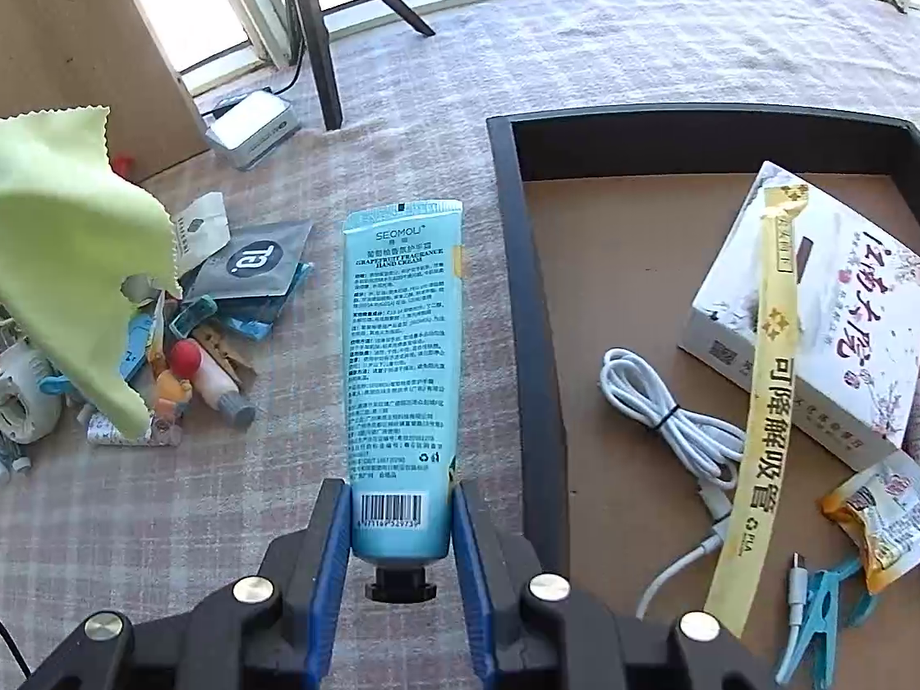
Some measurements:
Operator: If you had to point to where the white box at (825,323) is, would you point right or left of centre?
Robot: right
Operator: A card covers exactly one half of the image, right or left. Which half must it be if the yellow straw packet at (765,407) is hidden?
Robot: right
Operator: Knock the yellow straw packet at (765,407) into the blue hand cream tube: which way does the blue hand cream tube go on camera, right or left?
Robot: left
